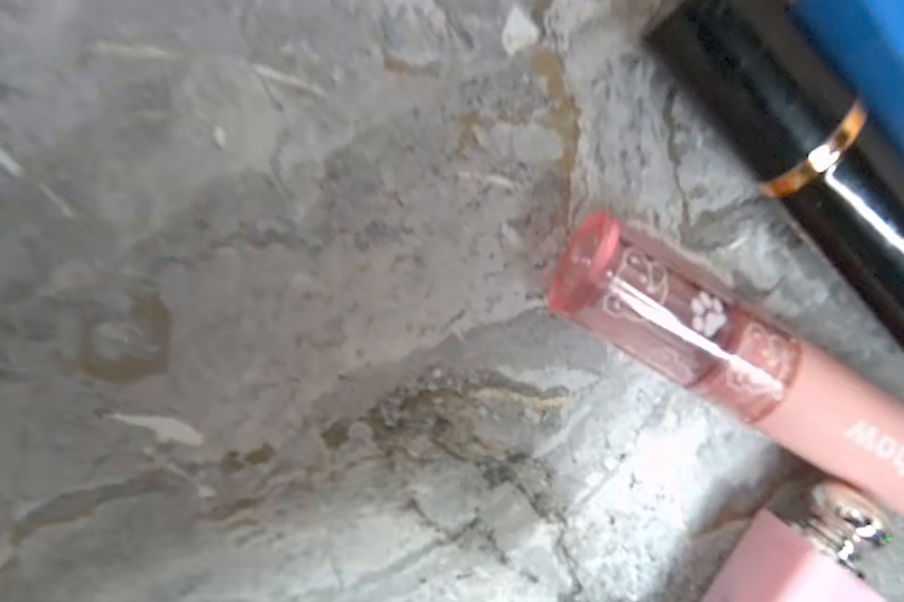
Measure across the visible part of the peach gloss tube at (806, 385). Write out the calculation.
Physical size ≈ 1.6 cm
Edges: (774, 440), (825, 353)
Size in pixels = √((825 - 774)² + (440 - 353)²) = 101 px
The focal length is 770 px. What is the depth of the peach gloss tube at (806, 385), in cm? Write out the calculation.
Distance = focal length · physical size / size in pixels = 770 · 1.6 / 101 = 12.2 cm
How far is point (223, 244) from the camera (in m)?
0.115
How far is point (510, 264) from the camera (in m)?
0.127
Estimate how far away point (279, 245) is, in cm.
11.7
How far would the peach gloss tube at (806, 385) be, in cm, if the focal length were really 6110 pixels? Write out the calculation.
Distance = focal length · physical size / size in pixels = 6110 · 1.6 / 101 = 96.8 cm
